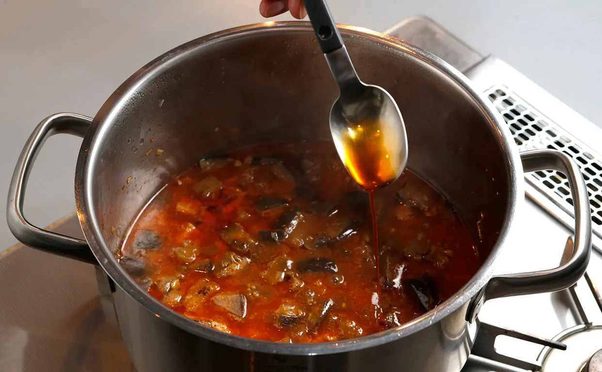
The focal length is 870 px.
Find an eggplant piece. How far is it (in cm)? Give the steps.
Location: (338, 232)
Opposite edges: (313, 244), (358, 221)
Size in the image = sqrt((358 - 313)^2 + (244 - 221)^2) = 51 px
Physical size ≈ 3.1 cm
Depth = focal length * physical size / size in the image = 870 * 3.1 / 51 = 52.9 cm
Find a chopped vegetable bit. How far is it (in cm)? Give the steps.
Location: (317, 265)
Opposite edges: (296, 265), (336, 265)
Size in the image = 336 - 296 = 40 px
Physical size ≈ 2.3 cm
Depth = focal length * physical size / size in the image = 870 * 2.3 / 40 = 50.0 cm
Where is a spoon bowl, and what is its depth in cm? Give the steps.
Location: (370, 136)
Opposite edges: (357, 88), (383, 185)
Size in the image = sqrt((383 - 357)^2 + (185 - 88)^2) = 100 px
Physical size ≈ 5.9 cm
Depth = focal length * physical size / size in the image = 870 * 5.9 / 100 = 51.3 cm
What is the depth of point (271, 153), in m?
0.601
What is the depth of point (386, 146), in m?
0.511
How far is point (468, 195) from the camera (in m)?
0.552
